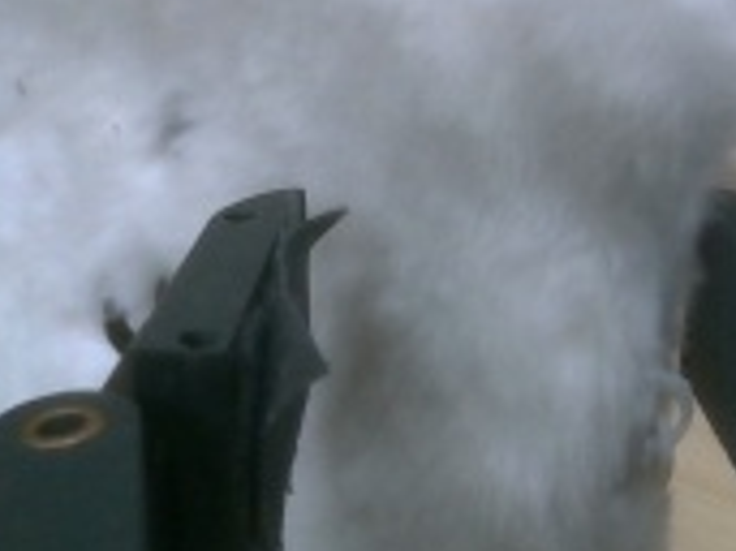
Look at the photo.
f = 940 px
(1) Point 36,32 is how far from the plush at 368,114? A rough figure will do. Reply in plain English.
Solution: Taking depth into account, the plush at 368,114 and point 36,32 are 65 mm apart.
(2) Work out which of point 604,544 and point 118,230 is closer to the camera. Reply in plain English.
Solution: Between point 604,544 and point 118,230, the one that comes first in depth is point 604,544.
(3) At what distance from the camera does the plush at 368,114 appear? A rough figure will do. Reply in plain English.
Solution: In camera coordinates, the plush at 368,114 has a depth of 93 mm.
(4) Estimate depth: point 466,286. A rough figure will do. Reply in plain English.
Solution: The depth of point 466,286 is 93 mm.
